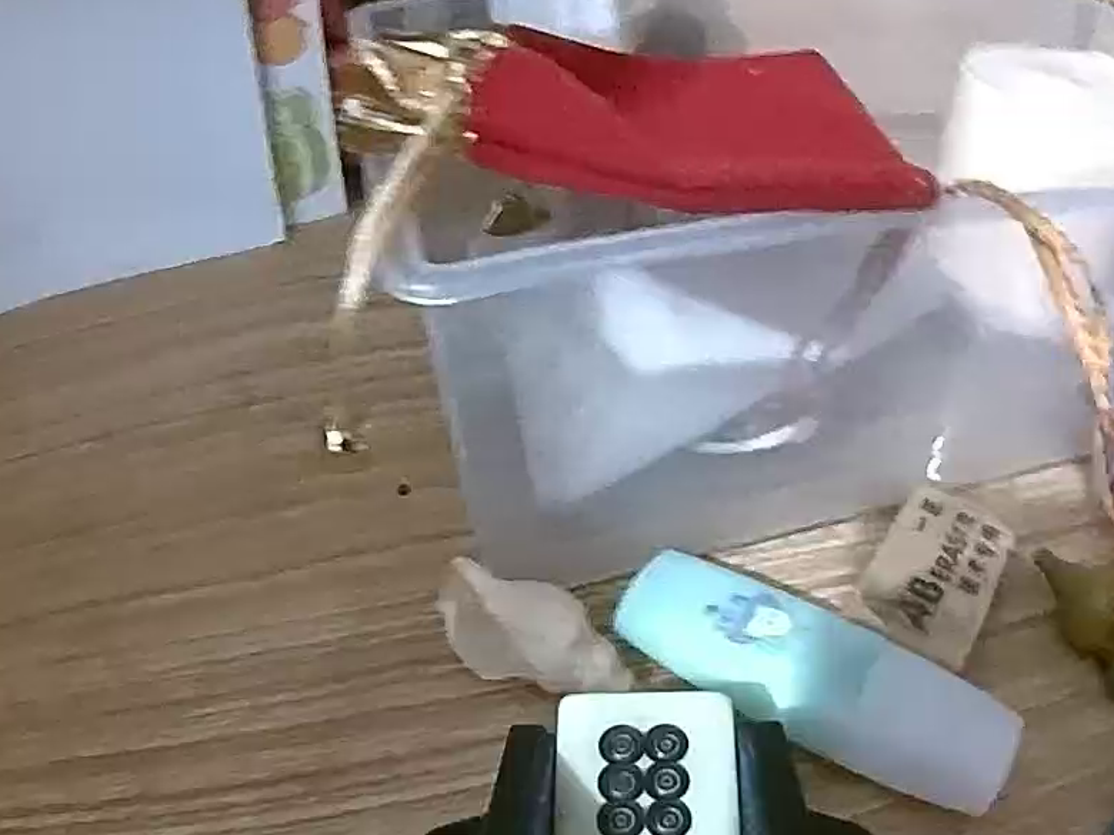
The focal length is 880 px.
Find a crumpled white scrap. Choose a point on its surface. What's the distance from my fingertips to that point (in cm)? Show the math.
Where the fingertips would meet: pixel (650, 757), depth ≈ 13.1 cm
Crumpled white scrap: pixel (527, 624), depth ≈ 14.3 cm
Ahead = object depth - fingertip depth = 14.3 - 13.1 = 1.2 cm
Right of the fingertips ≈ -2.0 cm
Down from the fingertips ≈ -1.9 cm
Total distance = √(ahead² + right² + down²) = √(1.2² + (-2.0)² + (-1.9)²) = 3.0 cm
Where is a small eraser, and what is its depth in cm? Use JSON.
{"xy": [946, 567], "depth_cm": 15.7}
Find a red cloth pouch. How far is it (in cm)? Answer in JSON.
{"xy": [696, 129], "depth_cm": 12.1}
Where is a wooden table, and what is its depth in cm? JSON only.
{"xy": [82, 635], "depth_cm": 15.0}
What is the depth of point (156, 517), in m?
0.172
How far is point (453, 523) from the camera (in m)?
0.174
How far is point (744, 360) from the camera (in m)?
0.132
